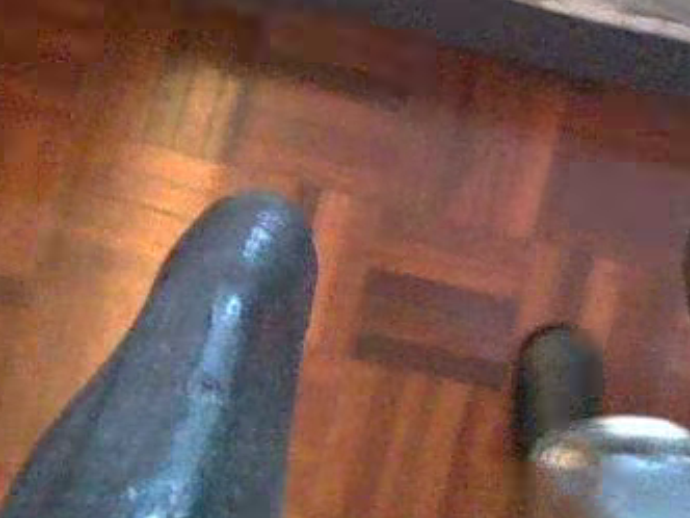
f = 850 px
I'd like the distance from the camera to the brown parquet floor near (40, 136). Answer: Around 709 mm.
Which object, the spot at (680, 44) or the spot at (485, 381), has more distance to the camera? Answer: The spot at (485, 381).
